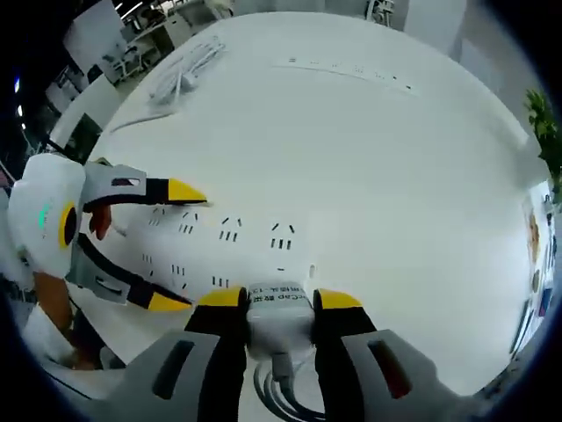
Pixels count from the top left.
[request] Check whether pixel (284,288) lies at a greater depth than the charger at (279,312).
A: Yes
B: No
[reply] A: Yes
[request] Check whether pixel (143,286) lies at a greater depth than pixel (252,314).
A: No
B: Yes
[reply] B: Yes
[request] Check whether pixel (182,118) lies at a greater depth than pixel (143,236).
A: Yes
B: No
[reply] A: Yes
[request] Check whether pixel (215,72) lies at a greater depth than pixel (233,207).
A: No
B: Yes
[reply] B: Yes
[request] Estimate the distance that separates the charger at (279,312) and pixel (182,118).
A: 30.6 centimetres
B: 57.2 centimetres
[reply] A: 30.6 centimetres
